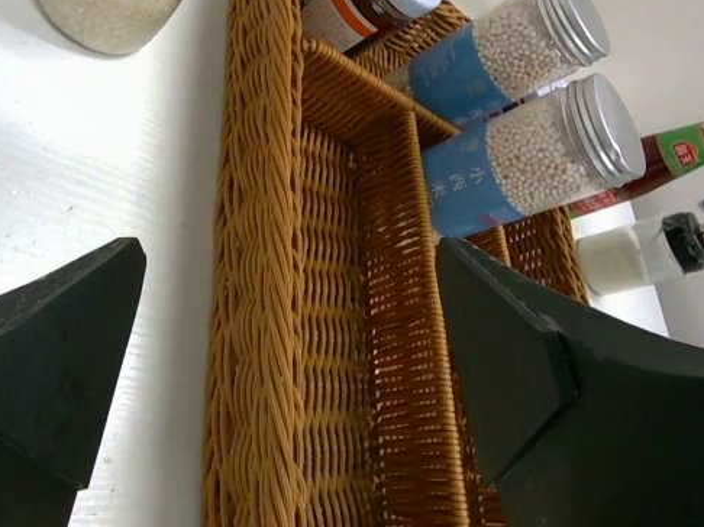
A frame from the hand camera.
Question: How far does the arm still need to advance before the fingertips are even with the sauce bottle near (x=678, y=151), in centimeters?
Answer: Approx. 23.7 cm.

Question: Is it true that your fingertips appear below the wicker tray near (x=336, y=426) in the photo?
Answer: No.

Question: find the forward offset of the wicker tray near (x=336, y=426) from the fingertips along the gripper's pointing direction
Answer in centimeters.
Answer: Approx. 0.5 cm.

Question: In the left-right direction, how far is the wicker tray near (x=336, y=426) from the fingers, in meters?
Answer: Right: 0.021 m.

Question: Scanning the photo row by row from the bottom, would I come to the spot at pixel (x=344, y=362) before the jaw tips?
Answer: Yes.

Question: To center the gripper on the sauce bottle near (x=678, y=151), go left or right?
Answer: Right.

